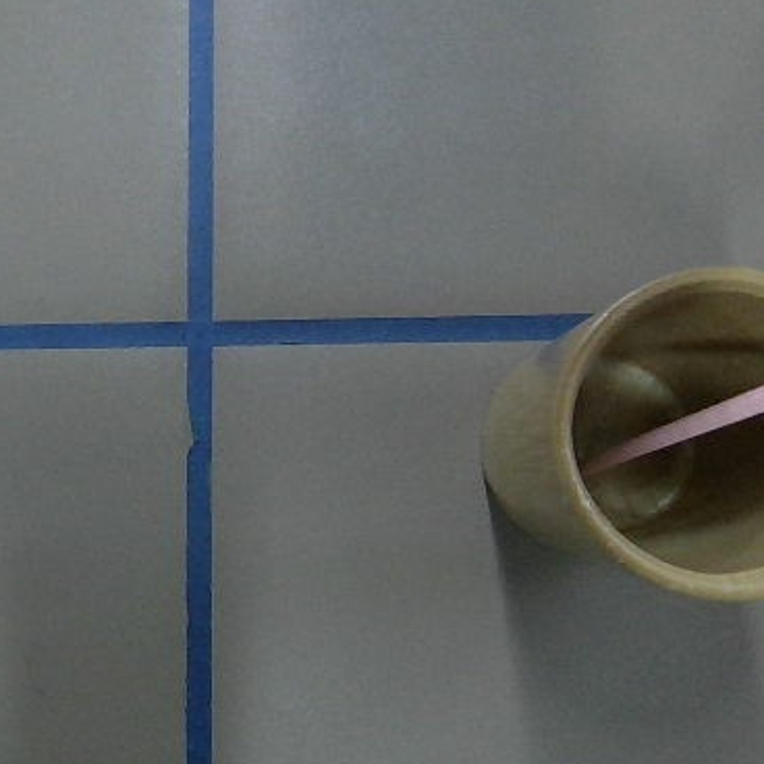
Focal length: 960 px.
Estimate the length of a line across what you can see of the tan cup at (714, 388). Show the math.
True size ≈ 8.1 cm
Opposite edges: (640, 576), (761, 273)
Apparent size = √((761 - 640)² + (576 - 273)²) = 326 px
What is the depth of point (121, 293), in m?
0.386
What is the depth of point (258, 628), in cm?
36.8
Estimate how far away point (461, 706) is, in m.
0.359
